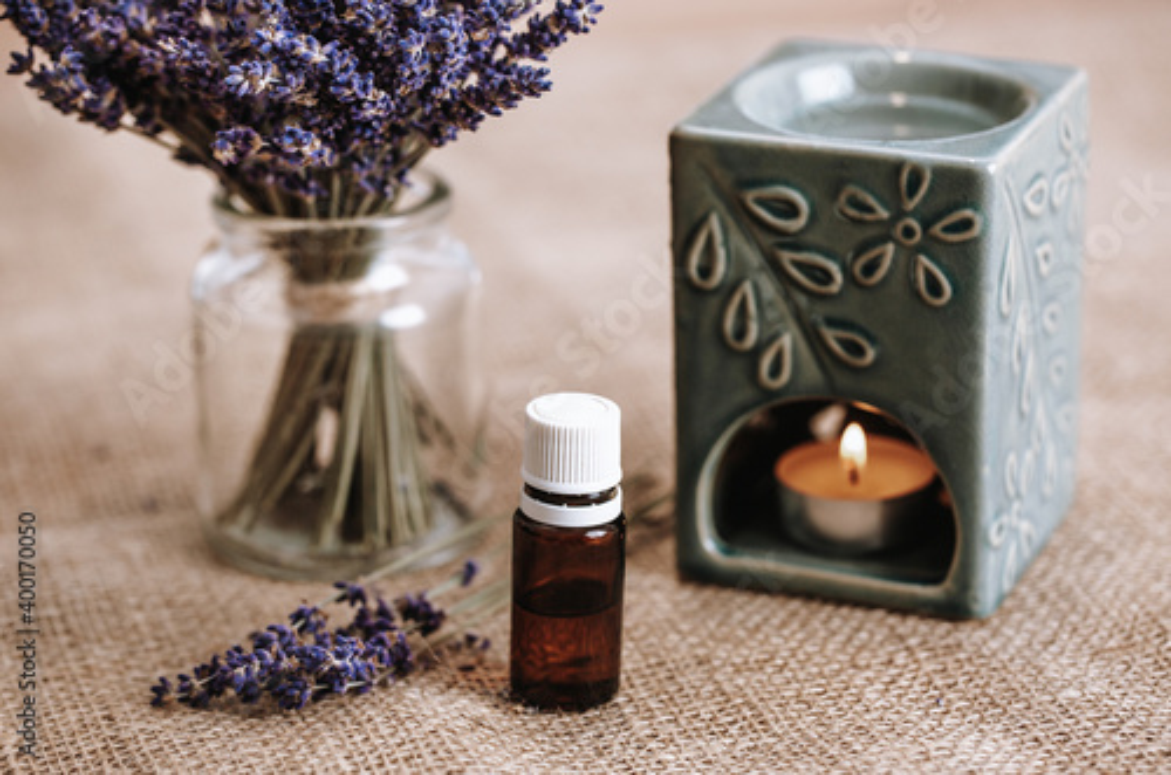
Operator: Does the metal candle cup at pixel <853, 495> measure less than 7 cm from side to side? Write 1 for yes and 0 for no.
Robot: 1
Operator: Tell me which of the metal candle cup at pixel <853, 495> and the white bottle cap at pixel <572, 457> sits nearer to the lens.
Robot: white bottle cap
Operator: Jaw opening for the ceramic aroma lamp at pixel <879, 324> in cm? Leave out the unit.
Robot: 9.3
